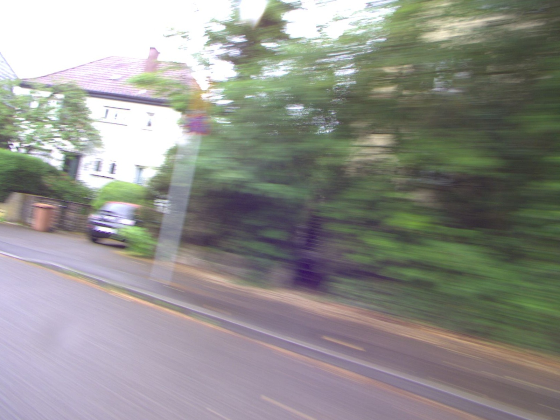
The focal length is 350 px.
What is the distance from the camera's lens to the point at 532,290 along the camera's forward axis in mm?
5862

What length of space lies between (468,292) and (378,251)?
168 centimetres

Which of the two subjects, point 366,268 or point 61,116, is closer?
point 366,268

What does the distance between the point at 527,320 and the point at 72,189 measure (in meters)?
16.6

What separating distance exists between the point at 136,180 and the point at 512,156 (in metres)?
16.6

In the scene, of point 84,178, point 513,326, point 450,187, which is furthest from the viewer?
point 84,178

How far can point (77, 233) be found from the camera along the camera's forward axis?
13.5m

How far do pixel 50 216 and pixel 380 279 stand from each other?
36.2 feet

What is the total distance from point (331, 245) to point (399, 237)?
1335 millimetres

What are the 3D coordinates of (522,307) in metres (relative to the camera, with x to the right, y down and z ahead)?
(3.54, 1.37, 5.20)

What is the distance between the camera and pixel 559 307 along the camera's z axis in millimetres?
5596

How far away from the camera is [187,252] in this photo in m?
8.86

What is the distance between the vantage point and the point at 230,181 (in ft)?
19.9

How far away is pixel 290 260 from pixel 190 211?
10.7 feet

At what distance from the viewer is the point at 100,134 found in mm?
15132

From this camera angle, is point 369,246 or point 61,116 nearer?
point 369,246

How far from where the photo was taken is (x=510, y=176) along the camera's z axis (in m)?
7.14

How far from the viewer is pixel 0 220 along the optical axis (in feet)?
39.5

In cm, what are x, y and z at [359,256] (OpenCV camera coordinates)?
(150, 85, 663)

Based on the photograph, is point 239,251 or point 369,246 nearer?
point 369,246

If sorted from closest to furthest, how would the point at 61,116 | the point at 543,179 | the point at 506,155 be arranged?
the point at 543,179, the point at 506,155, the point at 61,116

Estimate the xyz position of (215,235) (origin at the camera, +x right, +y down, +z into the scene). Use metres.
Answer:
(-1.54, 0.58, 8.18)

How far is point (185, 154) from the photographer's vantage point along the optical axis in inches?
352
